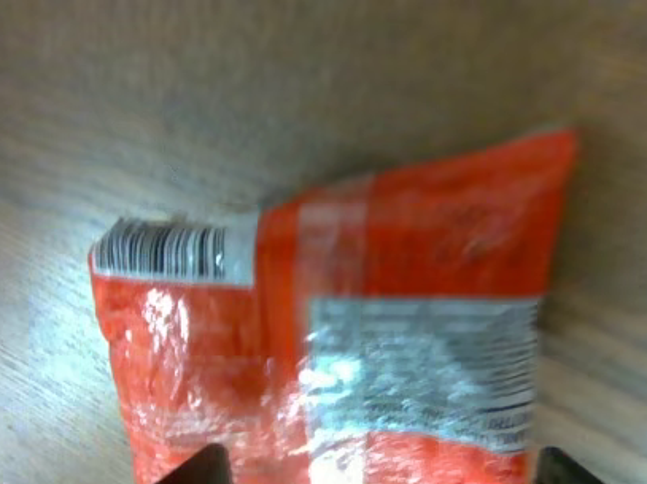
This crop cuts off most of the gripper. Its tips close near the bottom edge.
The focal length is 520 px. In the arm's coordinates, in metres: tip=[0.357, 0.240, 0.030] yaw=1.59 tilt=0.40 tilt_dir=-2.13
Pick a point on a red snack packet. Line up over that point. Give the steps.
Red snack packet: at (315, 324)
Where the gripper would land: (393, 450)
Error right in the picture ≈ -0.014 m
Error up in the picture ≈ 0.025 m
Picture right, in the arm's axes = (cos(yaw), sin(yaw)) = (cos(1.59), sin(1.59)) = (-0.019, 1.000)
Picture up, in the arm's axes = (-sin(yaw), cos(yaw)) = (-1.000, -0.019)
Move = error right · picture right + error up · picture up = -0.014 · (-0.019, 1.000) + 0.025 · (-1.000, -0.019) = (-0.025, -0.014) m
Target = tip + move = (0.357, 0.240) + (-0.025, -0.014) = (0.332, 0.226) m
Distance to move = √((-0.025)² + (-0.014)²) = 0.029 m
Lined up before moving (within 0.02 m)? 0.029 ≥ 0.02, so no
